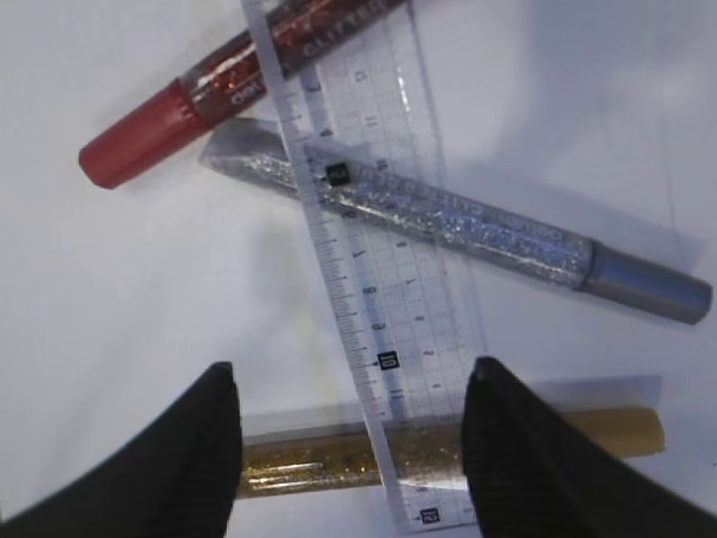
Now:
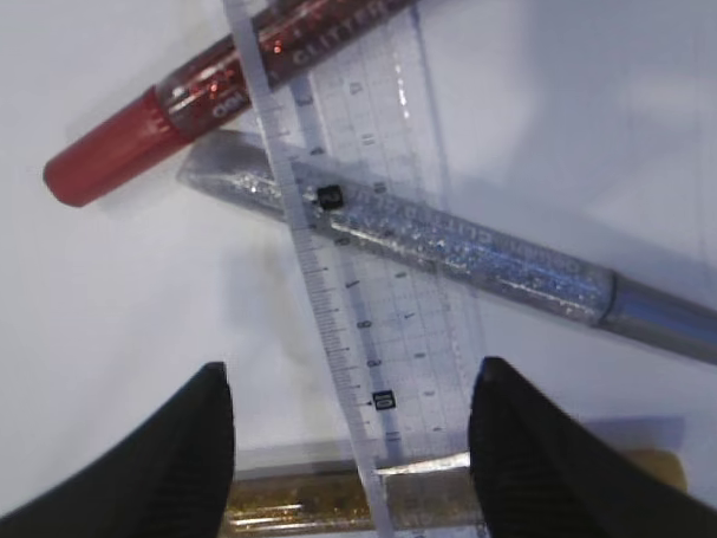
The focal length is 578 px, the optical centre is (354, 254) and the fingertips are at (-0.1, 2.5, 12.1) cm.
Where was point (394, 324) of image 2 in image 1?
[397, 289]
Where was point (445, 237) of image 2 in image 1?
[442, 209]
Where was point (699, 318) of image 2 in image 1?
[672, 281]
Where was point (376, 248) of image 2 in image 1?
[379, 221]
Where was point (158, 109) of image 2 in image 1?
[183, 98]
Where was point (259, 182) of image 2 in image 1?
[273, 163]
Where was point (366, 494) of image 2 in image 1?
[374, 450]
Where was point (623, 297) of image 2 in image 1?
[601, 262]
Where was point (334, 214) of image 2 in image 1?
[342, 190]
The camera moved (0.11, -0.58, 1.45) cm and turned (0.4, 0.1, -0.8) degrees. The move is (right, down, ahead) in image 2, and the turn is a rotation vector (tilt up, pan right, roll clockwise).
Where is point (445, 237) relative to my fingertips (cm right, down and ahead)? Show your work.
Match in image 1: (442, 209)
Lens distortion: small
Corrected for the turn = (442, 209) rotated by (-0.4, -0.1, 0.8) degrees = (442, 214)
Shift in y = 214 − 237 = -23 px
Pixels from centre = 214 − 254 = -40 px
Depth = (focal length × move down − pixels from centre × move ahead) / shift = (578 × (-0.58) − (-40) × 1.45) / (-23) = (-335.24 − (-58)) / (-23) = -277.24 / (-23) = 12.1 cm
Right of the camera = (x − centre x) × depth / focal length = (445 − 354) × 12.1 / 578 = 1.9 cm
Down from the camera = (y − centre y) × depth / focal length = (237 − 254) × 12.1 / 578 = -0.4 cm
From the fingertips = (right, down, depth) − fingertips = (1.9, -0.4, 12.1) − (-0.1, 2.5, 12.1) = (2.0, -2.9, 0.0) cm
Would closing now pinch that exact spot? no
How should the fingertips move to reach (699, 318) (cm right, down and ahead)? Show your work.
Match in image 1: (672, 281)
Lens distortion: small
Corrected for the turn = (672, 281) rotated by (-0.4, -0.1, 0.8) degrees = (670, 289)
Shift in x = 670 − 699 = -29 px
Pixels from centre = 670 − 354 = 316 px
Depth = (focal length × move right − pixels from centre × move ahead) / shift = (578 × 0.11 − 316 × 1.45) / (-29) = (63.58 − 458.2) / (-29) = -394.62 / (-29) = 13.6 cm
Right of the camera = (x − centre x) × depth / focal length = (699 − 354) × 13.6 / 578 = 8.1 cm
Down from the camera = (y − centre y) × depth / focal length = (318 − 254) × 13.6 / 578 = 1.5 cm
From the fingertips = (right, down, depth) − fingertips = (8.1, 1.5, 13.6) − (-0.1, 2.5, 12.1) = (8.2, -1.0, 1.5) cm
Would closing now pinch that exact spot? no
